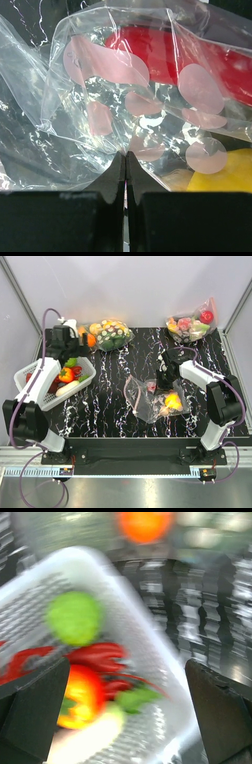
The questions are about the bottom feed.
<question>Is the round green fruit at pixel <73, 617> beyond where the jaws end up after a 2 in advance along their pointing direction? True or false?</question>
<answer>true</answer>
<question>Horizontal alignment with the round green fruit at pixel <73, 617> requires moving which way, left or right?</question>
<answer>The round green fruit at pixel <73, 617>? left.</answer>
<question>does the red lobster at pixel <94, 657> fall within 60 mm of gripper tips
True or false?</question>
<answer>false</answer>
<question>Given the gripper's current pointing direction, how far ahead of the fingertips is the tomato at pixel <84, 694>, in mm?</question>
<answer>Something like 25 mm.</answer>
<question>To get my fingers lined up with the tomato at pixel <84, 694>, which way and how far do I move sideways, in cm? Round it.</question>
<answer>About 5 cm to the left, I think.</answer>
